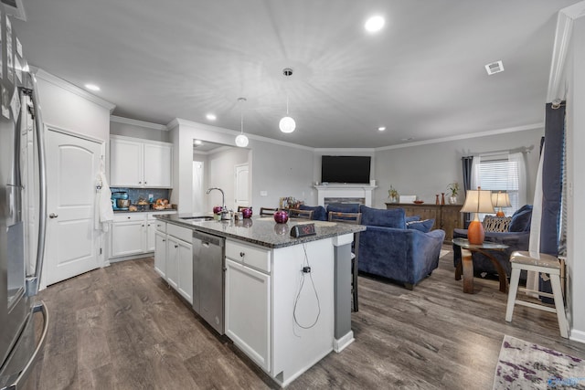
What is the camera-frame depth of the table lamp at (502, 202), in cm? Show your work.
Opposite edges: (497, 190), (503, 217)
Physical size across the view ≈ 39.4 cm
Apparent size = √((503 − 497)² + (217 − 190)²) = 28 px
Focal length ≈ 240 px
Depth = focal length × physical size / apparent size = 240 × 39.4 / 28 = 337.7 cm
